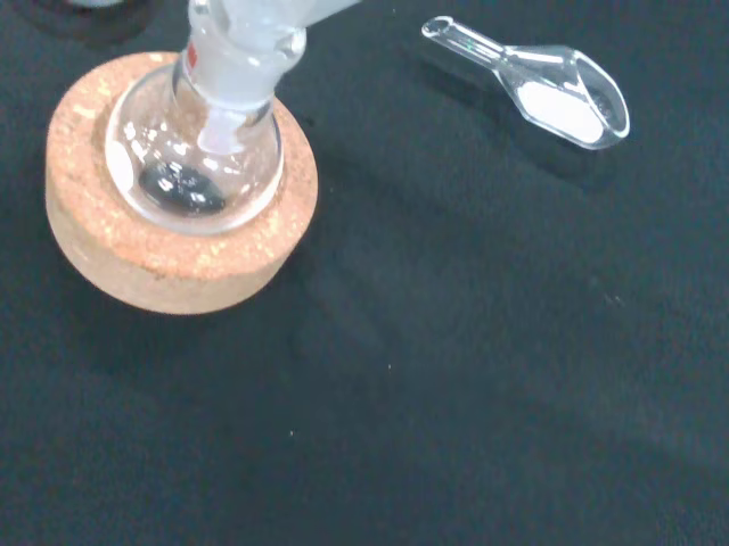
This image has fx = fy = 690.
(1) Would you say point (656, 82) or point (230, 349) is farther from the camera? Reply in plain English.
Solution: I'd go with point (656, 82).
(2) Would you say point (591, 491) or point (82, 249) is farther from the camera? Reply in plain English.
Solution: I'd go with point (591, 491).
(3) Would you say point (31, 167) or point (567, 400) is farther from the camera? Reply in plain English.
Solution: I'd go with point (567, 400).
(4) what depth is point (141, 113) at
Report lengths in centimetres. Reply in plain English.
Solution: About 19.2 cm from the camera.
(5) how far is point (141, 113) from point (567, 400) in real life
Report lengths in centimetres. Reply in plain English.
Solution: About 18.3 cm.
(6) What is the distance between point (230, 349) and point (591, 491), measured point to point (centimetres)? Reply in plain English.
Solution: I'd say 14.1 cm.
